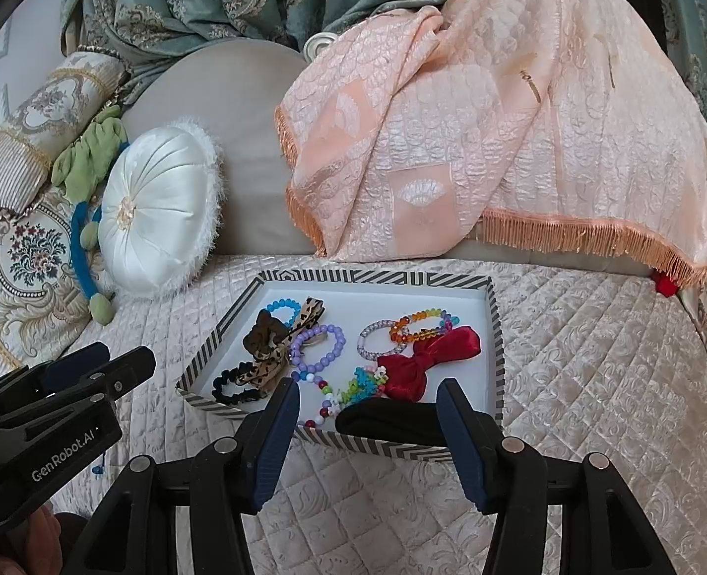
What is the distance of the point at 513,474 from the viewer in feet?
0.193

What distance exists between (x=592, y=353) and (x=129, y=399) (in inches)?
23.46

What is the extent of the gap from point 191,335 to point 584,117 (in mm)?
660

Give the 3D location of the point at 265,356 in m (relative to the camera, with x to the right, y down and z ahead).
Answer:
(-0.096, 0.073, 0.315)

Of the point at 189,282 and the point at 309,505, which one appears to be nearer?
the point at 309,505

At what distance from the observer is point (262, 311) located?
0.357 metres

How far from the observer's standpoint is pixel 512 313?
0.347 metres

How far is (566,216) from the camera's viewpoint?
346 millimetres

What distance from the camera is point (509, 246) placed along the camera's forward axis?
1.378 feet

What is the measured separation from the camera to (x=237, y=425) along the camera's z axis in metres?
0.279

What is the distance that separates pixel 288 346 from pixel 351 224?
0.799 ft

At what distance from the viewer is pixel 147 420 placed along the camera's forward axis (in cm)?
29.3

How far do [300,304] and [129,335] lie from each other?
0.344 m

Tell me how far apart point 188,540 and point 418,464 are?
0.224 meters

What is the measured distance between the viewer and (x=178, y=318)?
18.25 inches

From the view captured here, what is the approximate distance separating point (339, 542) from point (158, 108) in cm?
89.7

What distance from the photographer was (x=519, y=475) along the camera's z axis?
0.058m

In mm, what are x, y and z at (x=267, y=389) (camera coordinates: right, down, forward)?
(-91, 106, 302)

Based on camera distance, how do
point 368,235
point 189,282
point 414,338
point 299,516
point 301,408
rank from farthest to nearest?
1. point 189,282
2. point 368,235
3. point 414,338
4. point 301,408
5. point 299,516

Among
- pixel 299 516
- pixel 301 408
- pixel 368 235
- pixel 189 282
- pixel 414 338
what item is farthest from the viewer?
pixel 189 282

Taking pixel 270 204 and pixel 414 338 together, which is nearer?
pixel 414 338

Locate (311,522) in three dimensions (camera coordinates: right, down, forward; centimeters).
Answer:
(-3.6, 18.6, 19.1)

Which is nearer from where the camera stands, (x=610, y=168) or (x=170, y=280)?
(x=610, y=168)
